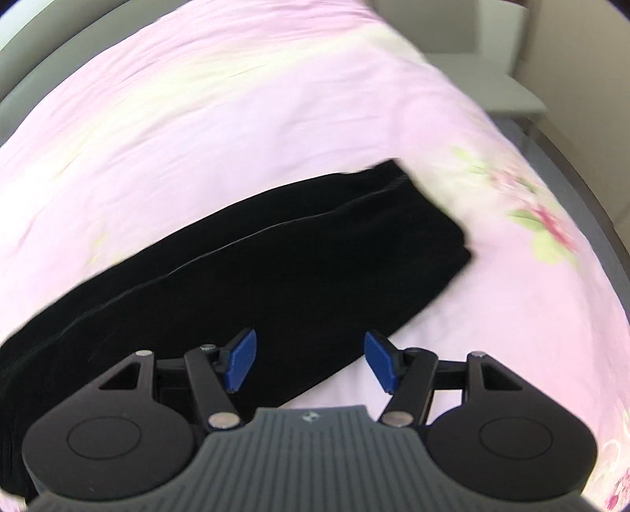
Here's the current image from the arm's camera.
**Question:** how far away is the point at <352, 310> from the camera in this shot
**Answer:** 26.5 cm

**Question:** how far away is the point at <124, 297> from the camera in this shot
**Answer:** 28.6 cm

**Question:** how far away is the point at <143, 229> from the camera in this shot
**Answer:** 35.1 cm

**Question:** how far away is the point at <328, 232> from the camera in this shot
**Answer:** 29.4 cm

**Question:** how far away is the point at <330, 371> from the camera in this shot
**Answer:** 24.9 cm

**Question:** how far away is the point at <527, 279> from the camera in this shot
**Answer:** 23.0 cm

